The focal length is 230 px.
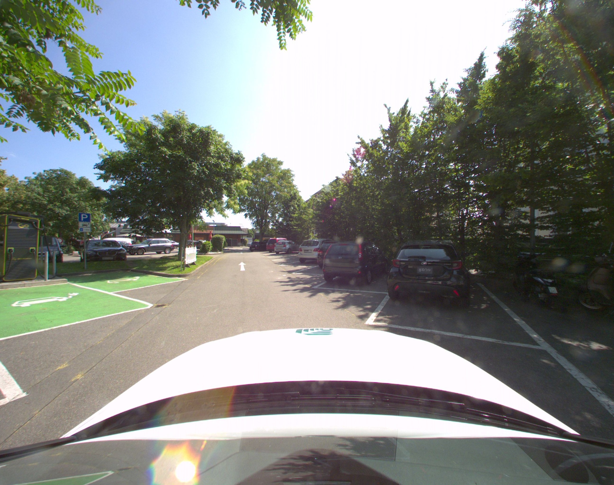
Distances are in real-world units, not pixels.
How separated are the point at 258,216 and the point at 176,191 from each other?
24786 mm

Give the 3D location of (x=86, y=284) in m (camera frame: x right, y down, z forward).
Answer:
(-8.33, 1.59, 8.51)

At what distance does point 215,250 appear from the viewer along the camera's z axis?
27662mm

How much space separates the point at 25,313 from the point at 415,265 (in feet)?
28.6

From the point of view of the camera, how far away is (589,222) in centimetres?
527

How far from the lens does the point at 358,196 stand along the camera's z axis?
46.9 feet

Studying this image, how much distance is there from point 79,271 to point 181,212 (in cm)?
524

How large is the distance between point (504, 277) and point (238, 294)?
8497 millimetres

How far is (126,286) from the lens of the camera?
8154mm

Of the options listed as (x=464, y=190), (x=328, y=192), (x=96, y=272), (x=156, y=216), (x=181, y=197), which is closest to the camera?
(x=464, y=190)

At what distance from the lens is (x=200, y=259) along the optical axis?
51.9 ft

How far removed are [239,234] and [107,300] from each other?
2178 inches

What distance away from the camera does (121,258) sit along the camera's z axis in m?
13.7

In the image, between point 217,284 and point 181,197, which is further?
point 181,197

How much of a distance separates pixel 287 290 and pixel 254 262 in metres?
9.80

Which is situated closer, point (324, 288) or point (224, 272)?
point (324, 288)

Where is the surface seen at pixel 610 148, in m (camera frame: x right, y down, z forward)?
(5.68, -1.73, 4.36)

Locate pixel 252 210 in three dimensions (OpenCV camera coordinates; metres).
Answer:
(-9.82, -5.08, 38.40)

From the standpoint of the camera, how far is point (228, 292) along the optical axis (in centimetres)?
708

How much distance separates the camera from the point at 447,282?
492 centimetres

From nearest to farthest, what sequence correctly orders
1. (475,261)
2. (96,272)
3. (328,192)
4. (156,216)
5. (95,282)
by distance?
(475,261) < (95,282) < (96,272) < (156,216) < (328,192)

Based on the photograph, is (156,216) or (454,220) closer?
(454,220)

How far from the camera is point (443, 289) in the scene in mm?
4919
